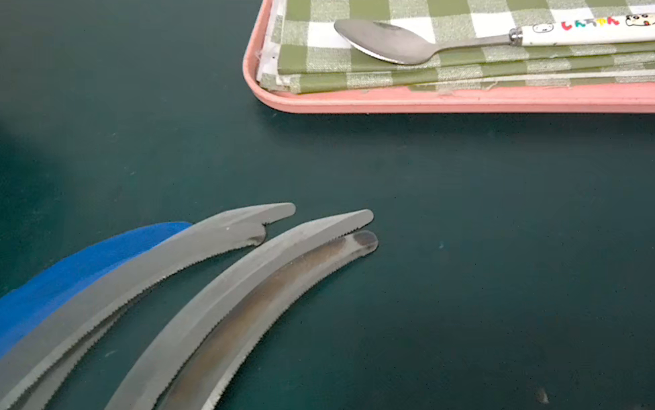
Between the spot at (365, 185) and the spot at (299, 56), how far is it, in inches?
3.1 in
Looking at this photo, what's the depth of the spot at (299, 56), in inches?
9.6 in
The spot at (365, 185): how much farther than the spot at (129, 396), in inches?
1.7 in
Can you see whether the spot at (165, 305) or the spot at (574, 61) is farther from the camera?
the spot at (574, 61)
